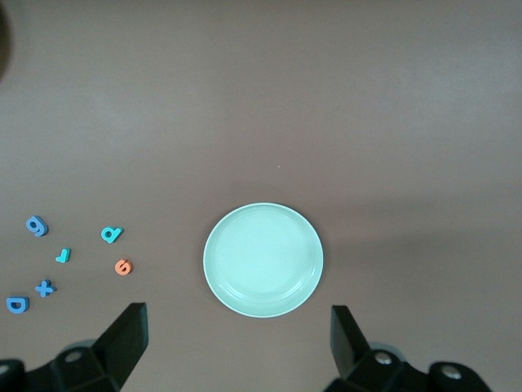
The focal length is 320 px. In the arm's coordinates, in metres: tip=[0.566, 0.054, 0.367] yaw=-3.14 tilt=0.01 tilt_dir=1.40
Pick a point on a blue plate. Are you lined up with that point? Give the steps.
Blue plate: pixel (263, 251)
Going straight down, the gripper lands at: (254, 206)
Error right in the image ≈ 0.014 m
Error up in the image ≈ -0.080 m
Image right, in the arm's axes = (cos(yaw), sin(yaw)) = (cos(-3.14), sin(-3.14)) = (-1.000, -0.002)
Image up, in the arm's axes = (-sin(yaw), cos(yaw)) = (0.002, -1.000)
Move = error right × image right + error up × image up = 0.014 × (-1.000, -0.002) + (-0.080) × (0.002, -1.000) = (-0.014, 0.080) m
New position = tip + move = (0.566, 0.054) + (-0.014, 0.080) = (0.552, 0.134) m
Length of the move = √((-0.014)² + 0.080²) = 0.081 m
Lined up (within 0.02 m)? 0.081 ≥ 0.02, so no
